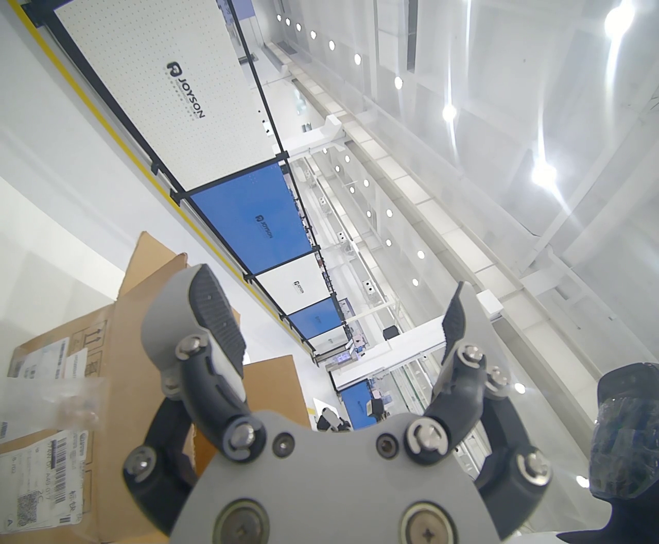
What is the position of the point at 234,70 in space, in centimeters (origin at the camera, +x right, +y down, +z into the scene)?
(-76.2, -149.0, 174.6)

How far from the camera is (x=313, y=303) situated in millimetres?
4361

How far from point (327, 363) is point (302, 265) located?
3209 mm

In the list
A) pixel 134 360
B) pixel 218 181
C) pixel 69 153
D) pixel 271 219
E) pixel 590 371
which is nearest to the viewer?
pixel 134 360

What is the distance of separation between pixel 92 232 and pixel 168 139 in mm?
1114

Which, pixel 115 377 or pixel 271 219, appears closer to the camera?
pixel 115 377

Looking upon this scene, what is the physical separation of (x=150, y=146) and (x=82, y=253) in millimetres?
2064

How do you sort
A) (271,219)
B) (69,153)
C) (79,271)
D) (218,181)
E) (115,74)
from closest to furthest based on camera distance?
(79,271)
(69,153)
(115,74)
(218,181)
(271,219)

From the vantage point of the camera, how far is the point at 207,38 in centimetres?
155.8

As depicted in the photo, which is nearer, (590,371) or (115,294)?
(115,294)

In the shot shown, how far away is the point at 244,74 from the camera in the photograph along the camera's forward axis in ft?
5.85

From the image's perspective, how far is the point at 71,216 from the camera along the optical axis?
1.14 metres

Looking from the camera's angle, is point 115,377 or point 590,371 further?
point 590,371

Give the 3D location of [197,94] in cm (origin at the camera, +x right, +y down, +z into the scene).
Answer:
(-104.6, -133.5, 176.8)

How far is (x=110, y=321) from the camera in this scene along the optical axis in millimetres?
248

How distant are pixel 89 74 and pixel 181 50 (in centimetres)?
63.6

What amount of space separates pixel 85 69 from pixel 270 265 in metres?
2.46

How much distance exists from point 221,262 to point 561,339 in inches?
217.09

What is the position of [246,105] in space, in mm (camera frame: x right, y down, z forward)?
(-734, -1347, 1937)

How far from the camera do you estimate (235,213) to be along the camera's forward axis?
103.88 inches

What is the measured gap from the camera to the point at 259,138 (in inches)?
84.98

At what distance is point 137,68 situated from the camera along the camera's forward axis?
153.4 cm

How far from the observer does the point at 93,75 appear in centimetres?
147.1
